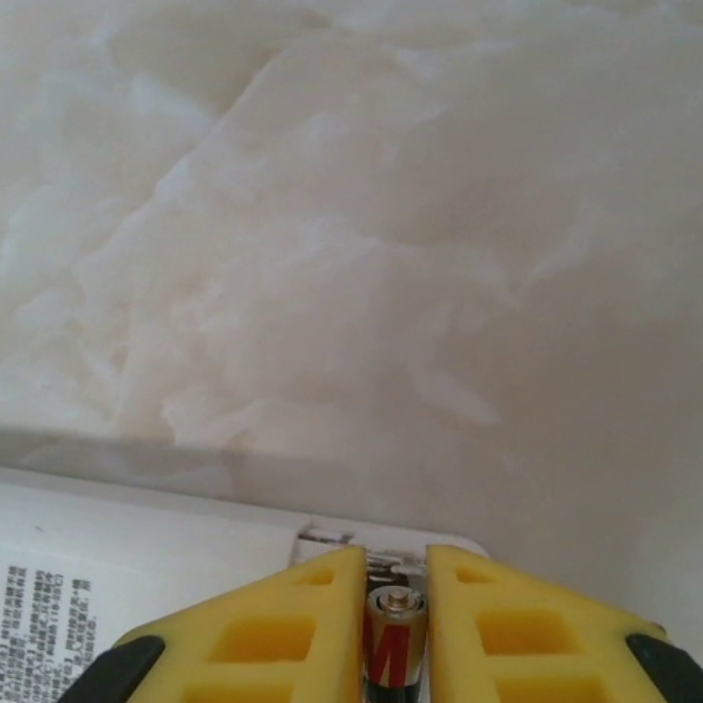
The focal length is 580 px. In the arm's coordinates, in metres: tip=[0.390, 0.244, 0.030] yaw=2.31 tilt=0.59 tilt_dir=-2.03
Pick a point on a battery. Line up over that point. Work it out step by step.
Battery: at (397, 608)
Going straight down, the gripper lands at: (396, 575)
Gap right in the picture ≈ 0.002 m
Gap up in the picture ≈ -0.002 m
Picture right, in the arm's axes = (cos(yaw), sin(yaw)) = (cos(2.31), sin(2.31)) = (-0.674, 0.739)
Picture up, in the arm's axes = (-sin(yaw), cos(yaw)) = (-0.739, -0.674)
Move = gap right · picture right + gap up · picture up = 0.002 · (-0.674, 0.739) + (-0.002) · (-0.739, -0.674) = (0.000, 0.003) m
Goal = tip + move = (0.390, 0.244) + (0.000, 0.003) = (0.390, 0.247) m
Length of the move = √(0.000² + 0.003²) = 0.003 m
Already lined up (within 0.02 m)? 0.003 < 0.02, so yes
